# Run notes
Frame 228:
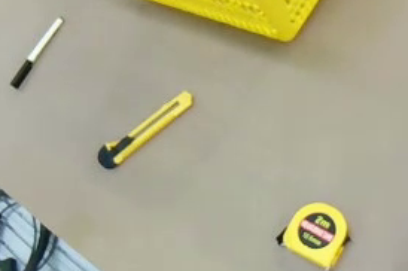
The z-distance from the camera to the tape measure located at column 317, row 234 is 53.4 centimeters.
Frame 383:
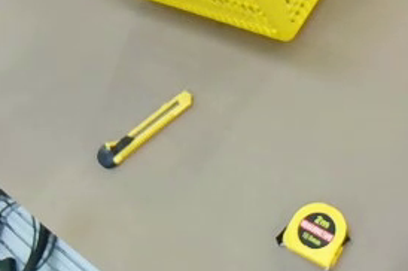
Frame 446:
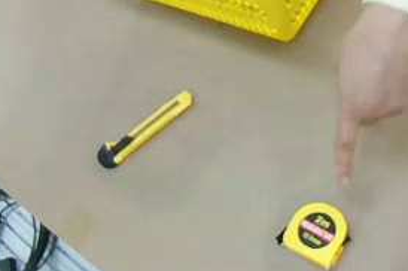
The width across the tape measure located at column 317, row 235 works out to 6.2 centimeters.
